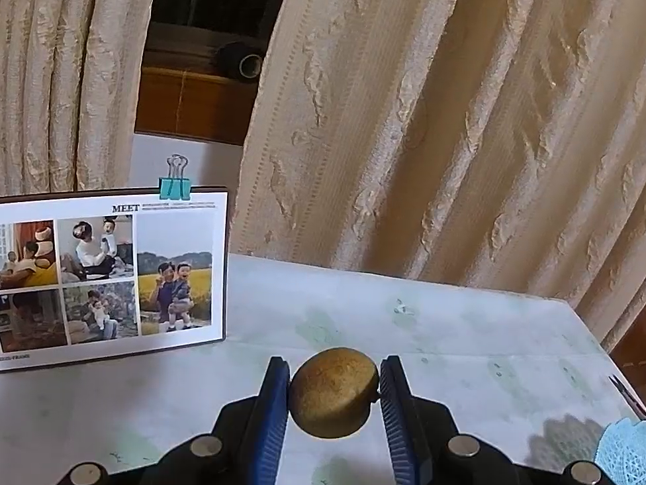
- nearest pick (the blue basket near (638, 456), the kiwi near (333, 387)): The kiwi.
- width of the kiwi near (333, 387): 2.3 cm.
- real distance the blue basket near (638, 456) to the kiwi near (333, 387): 47.1 cm.
